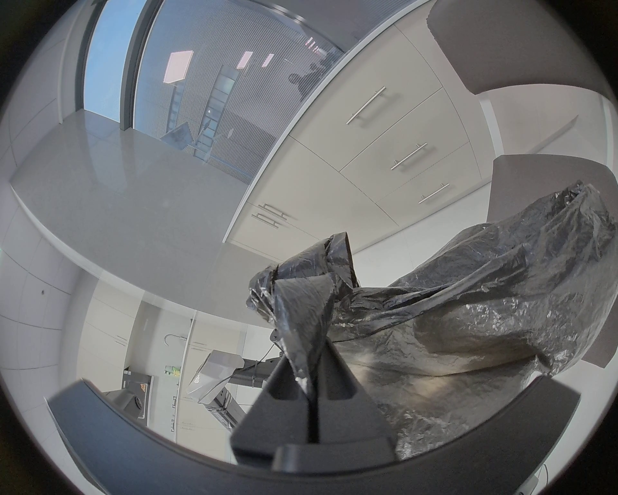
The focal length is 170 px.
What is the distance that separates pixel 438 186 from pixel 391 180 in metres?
0.21

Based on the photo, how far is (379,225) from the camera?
0.78 meters

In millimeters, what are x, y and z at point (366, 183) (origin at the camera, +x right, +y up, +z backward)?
(223, 245, -592)

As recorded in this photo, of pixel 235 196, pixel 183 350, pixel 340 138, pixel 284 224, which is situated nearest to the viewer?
pixel 340 138

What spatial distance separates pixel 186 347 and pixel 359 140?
8.392ft

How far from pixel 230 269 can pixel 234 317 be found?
0.29 meters

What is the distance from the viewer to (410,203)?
2.085 feet

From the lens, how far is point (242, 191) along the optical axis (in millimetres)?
1235

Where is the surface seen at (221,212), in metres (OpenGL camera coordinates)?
(-0.596, 0.248, -1.066)

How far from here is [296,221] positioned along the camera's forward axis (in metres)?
0.82

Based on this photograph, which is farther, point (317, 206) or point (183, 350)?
point (183, 350)

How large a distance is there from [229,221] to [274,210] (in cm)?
49.2

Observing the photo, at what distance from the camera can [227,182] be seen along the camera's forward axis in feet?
3.87

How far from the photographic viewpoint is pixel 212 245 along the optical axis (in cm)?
94.5

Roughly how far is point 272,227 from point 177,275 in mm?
590

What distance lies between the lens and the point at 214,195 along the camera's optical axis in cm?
107.5

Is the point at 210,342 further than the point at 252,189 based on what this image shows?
Yes

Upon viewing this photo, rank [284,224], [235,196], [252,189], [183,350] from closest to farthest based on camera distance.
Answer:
[252,189] → [284,224] → [235,196] → [183,350]

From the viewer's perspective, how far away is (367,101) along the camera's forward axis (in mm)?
350

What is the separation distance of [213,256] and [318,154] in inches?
32.27

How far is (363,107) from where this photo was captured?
1.167ft

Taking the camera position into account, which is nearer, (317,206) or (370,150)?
(370,150)

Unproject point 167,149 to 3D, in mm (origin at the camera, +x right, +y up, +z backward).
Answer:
(-1060, 746, -905)
